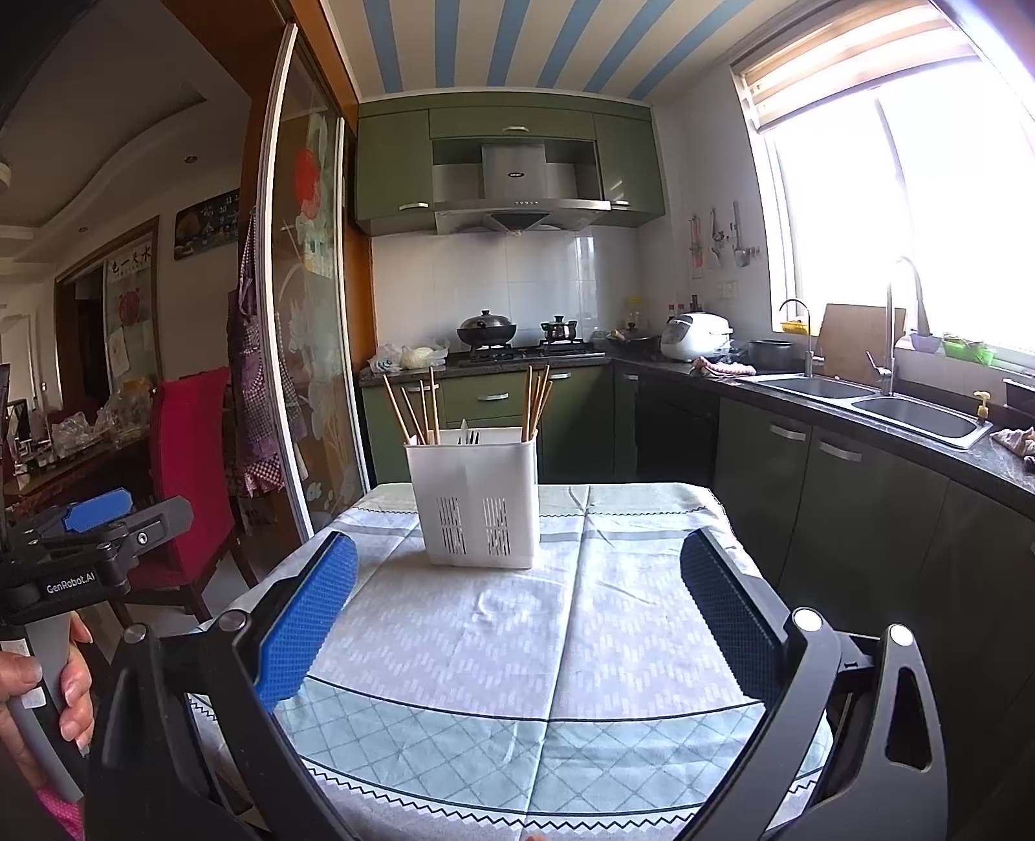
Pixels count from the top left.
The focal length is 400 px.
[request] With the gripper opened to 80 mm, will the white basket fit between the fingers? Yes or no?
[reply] no
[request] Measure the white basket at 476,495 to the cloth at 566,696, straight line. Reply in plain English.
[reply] Straight-line distance, the white basket at 476,495 to the cloth at 566,696: 234 mm.
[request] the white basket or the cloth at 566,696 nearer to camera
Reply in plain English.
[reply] In this photo, of the white basket and the cloth at 566,696, the one closer to the camera is the cloth.
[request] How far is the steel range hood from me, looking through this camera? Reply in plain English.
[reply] The distance between the lens and the steel range hood is 1853 mm.
